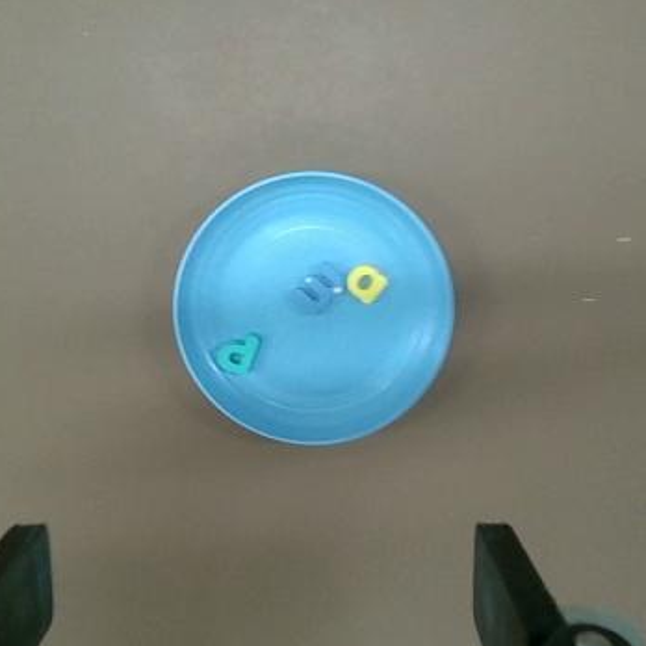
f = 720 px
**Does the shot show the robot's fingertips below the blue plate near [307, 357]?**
yes

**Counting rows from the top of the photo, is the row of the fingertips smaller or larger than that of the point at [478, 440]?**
larger

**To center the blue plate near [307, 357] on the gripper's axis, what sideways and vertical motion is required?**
7 mm right, then 36 mm down

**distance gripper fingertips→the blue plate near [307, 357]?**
369 mm

